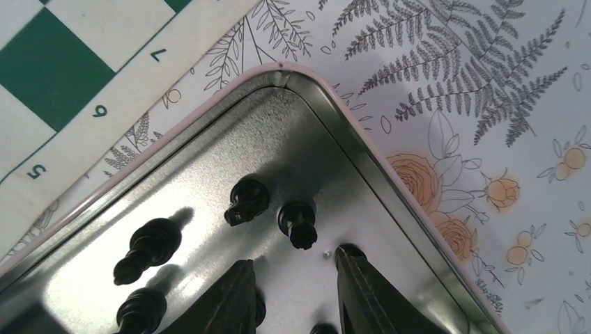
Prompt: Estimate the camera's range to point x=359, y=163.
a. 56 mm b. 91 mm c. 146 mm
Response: c

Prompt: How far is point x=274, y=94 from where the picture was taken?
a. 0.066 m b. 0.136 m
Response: b

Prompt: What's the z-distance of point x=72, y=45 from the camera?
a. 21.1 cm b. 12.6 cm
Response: b

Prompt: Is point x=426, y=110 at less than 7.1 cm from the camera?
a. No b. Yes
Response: a

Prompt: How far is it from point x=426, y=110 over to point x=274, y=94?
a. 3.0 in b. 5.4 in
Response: a

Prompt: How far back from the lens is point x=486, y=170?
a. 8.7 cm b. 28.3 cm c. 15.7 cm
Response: c

